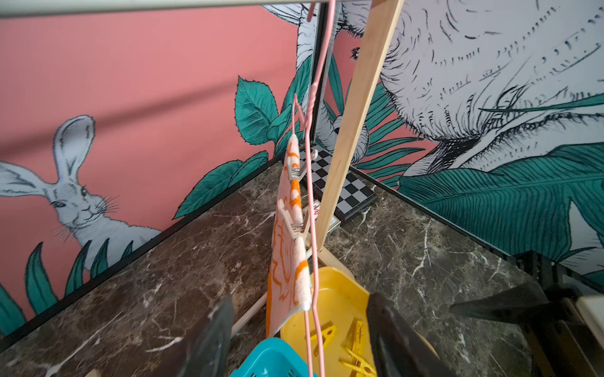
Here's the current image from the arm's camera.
I need to point straight at the wooden post at [384, 13]. How much left/right, how much up/down? I need it in cm. Use signs: + is right and down. 8.6, -13.3
Along the direction of approach, how far does the wooden post at [384, 13] lie ahead of the tips? I need it in cm. 19.2
